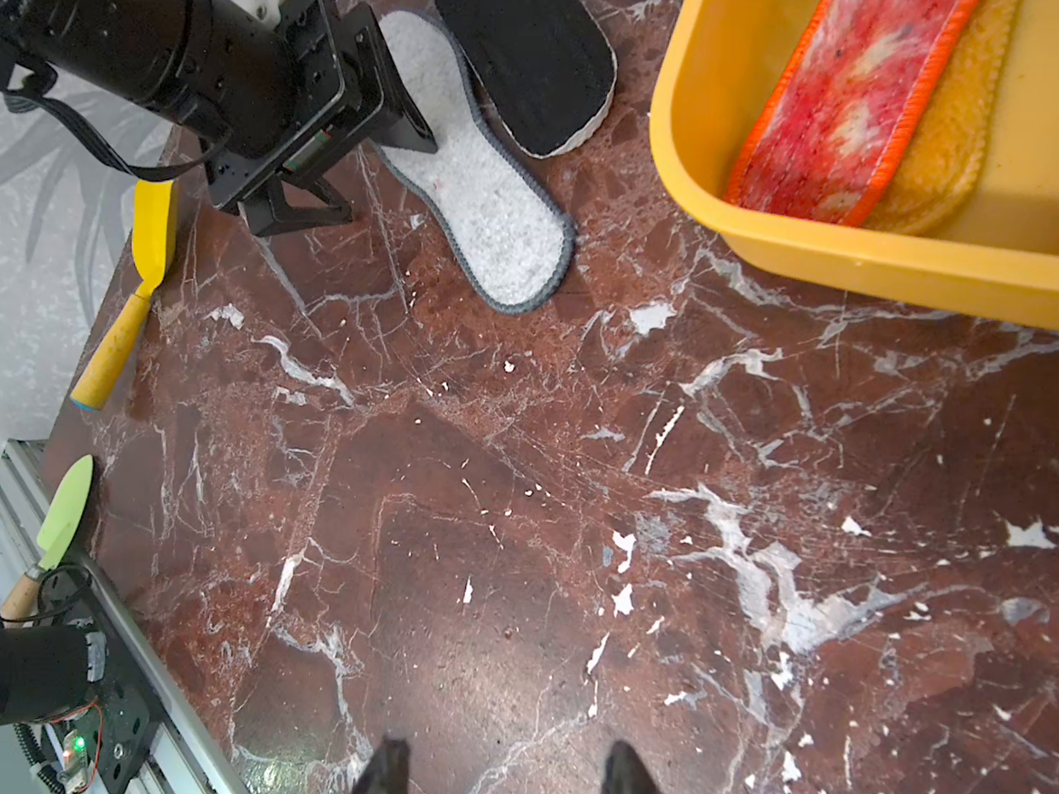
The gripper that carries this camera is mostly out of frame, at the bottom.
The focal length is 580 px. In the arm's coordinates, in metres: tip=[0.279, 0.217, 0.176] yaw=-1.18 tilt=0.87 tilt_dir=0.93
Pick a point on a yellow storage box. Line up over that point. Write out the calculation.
Yellow storage box: pixel (939, 283)
Going straight down, the gripper lands at: (714, 665)
Gap right in the picture ≈ 0.085 m
Gap up in the picture ≈ 0.109 m
Picture right, in the arm's axes = (cos(yaw), sin(yaw)) = (cos(-1.18), sin(-1.18)) = (0.381, -0.925)
Picture up, in the arm's axes = (-sin(yaw), cos(yaw)) = (0.925, 0.381)
Move = gap right × picture right + gap up × picture up = 0.085 × (0.381, -0.925) + 0.109 × (0.925, 0.381) = (0.133, -0.037) m
New position = tip + move = (0.279, 0.217) + (0.133, -0.037) = (0.412, 0.180) m
Distance to move = √(0.133² + (-0.037)²) = 0.138 m
Already lined up (within 0.02 m)? 0.138 ≥ 0.02, so no
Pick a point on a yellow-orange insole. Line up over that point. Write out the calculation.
Yellow-orange insole: pixel (947, 150)
Going straight down, the gripper lands at: (714, 665)
Gap right in the picture ≈ 0.100 m
Gap up in the picture ≈ 0.171 m
Picture right, in the arm's axes = (cos(yaw), sin(yaw)) = (cos(-1.18), sin(-1.18)) = (0.381, -0.925)
Picture up, in the arm's axes = (-sin(yaw), cos(yaw)) = (0.925, 0.381)
Move = gap right × picture right + gap up × picture up = 0.100 × (0.381, -0.925) + 0.171 × (0.925, 0.381) = (0.196, -0.027) m
New position = tip + move = (0.279, 0.217) + (0.196, -0.027) = (0.475, 0.190) m
Distance to move = √(0.196² + (-0.027)²) = 0.198 m
Already lined up (within 0.02 m)? 0.198 ≥ 0.02, so no
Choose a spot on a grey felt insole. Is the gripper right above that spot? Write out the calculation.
Grey felt insole: pixel (486, 206)
Going straight down, the gripper lands at: (714, 665)
Gap right in the picture ≈ -0.104 m
Gap up in the picture ≈ 0.226 m
Picture right, in the arm's axes = (cos(yaw), sin(yaw)) = (cos(-1.18), sin(-1.18)) = (0.381, -0.925)
Picture up, in the arm's axes = (-sin(yaw), cos(yaw)) = (0.925, 0.381)
Move = gap right × picture right + gap up × picture up = -0.104 × (0.381, -0.925) + 0.226 × (0.925, 0.381) = (0.169, 0.182) m
New position = tip + move = (0.279, 0.217) + (0.169, 0.182) = (0.448, 0.399) m
Distance to move = √(0.169² + 0.182²) = 0.248 m
Lined up (within 0.02 m)? 0.248 ≥ 0.02, so no
